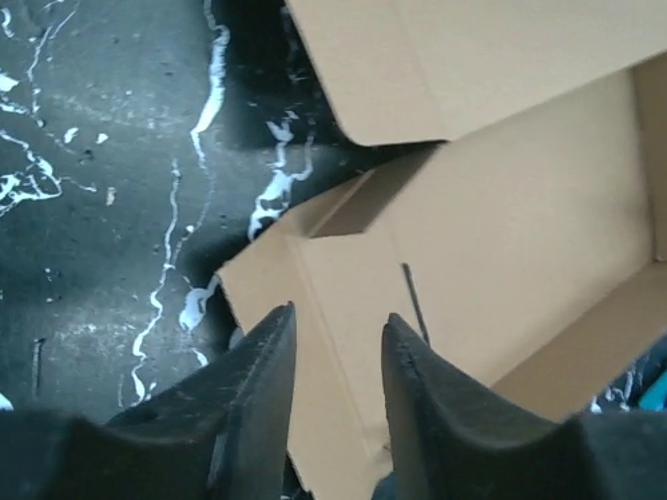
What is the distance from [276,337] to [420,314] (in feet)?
0.716

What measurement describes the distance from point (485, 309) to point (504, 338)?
32 millimetres

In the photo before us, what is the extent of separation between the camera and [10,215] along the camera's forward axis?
206 mm

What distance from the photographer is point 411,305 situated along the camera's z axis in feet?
1.047

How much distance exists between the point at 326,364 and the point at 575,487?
26.5 centimetres

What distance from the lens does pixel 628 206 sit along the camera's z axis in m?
0.427

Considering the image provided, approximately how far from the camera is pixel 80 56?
0.211 meters

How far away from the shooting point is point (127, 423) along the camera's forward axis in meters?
0.071

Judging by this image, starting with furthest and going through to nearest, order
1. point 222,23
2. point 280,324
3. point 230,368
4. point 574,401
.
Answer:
point 574,401 > point 222,23 > point 280,324 > point 230,368

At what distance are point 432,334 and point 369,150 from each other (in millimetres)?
125

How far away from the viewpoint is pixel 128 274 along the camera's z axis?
0.233 m

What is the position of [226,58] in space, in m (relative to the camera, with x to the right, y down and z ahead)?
(-0.049, -0.088, 0.241)

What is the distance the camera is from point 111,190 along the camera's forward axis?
224 millimetres

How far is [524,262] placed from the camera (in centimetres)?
36.9

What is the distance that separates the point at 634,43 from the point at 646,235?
0.671 feet

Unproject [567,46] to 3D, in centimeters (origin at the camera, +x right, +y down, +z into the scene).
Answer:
(12.4, -10.8, 27.5)

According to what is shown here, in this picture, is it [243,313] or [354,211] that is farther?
[354,211]

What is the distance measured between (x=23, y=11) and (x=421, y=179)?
0.208 m

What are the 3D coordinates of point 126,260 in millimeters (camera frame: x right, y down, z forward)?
(-91, 4, 231)

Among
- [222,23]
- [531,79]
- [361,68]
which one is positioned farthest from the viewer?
[531,79]

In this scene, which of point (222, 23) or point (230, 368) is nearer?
point (230, 368)

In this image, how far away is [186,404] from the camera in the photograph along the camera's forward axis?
0.266 feet

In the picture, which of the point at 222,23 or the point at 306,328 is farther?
the point at 306,328
